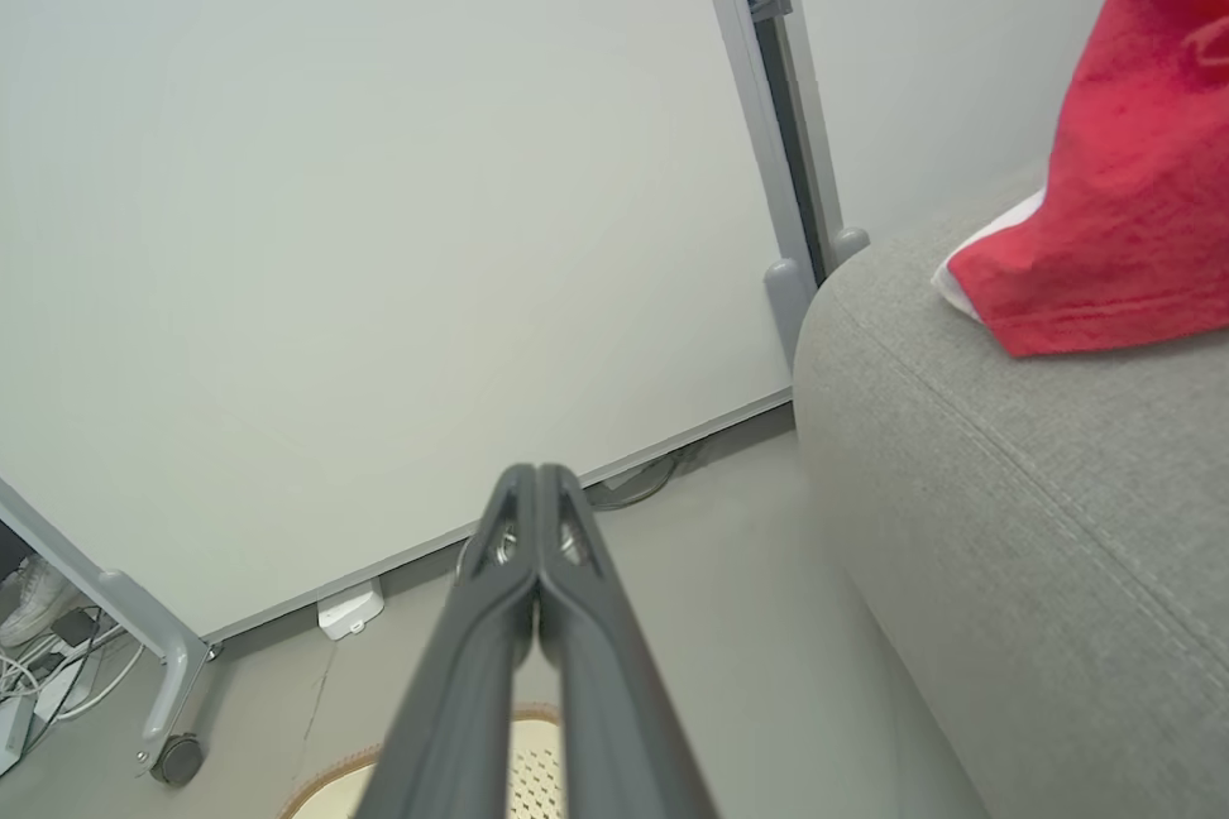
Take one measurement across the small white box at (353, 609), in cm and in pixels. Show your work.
Physical span: about 9.7 cm
Edges: (318, 624), (382, 598)
Span in pixels = sqrt((382 - 318)^2 + (624 - 598)^2) = 69 px
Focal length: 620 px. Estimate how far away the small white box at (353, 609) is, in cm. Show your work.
Depth = focal length * physical span / span in pixels = 620 * 9.7 / 69 = 87.2 cm
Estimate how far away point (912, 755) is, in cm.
47.2
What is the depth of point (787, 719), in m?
0.54
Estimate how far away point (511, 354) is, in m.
0.71
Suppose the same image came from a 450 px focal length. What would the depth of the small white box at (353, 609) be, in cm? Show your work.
Depth = focal length * physical span / span in pixels = 450 * 9.7 / 69 = 63.3 cm
